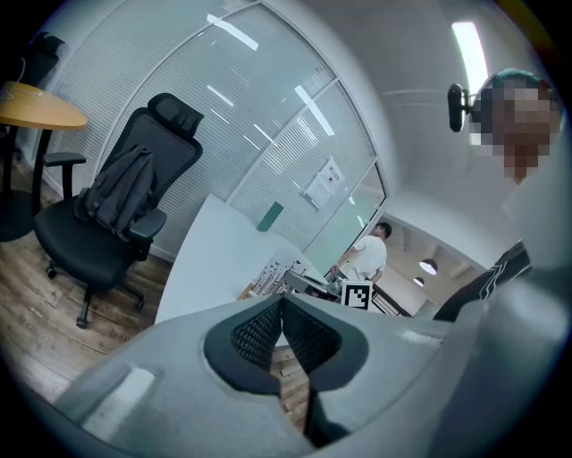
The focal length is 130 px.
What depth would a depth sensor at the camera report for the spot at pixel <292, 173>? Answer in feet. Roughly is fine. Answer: 4 feet
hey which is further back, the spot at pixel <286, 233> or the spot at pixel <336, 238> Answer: the spot at pixel <336, 238>
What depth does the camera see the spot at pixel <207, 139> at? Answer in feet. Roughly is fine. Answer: 3 feet
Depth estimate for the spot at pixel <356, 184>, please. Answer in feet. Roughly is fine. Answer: 5 feet
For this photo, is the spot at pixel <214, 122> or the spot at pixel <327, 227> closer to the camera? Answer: the spot at pixel <214, 122>
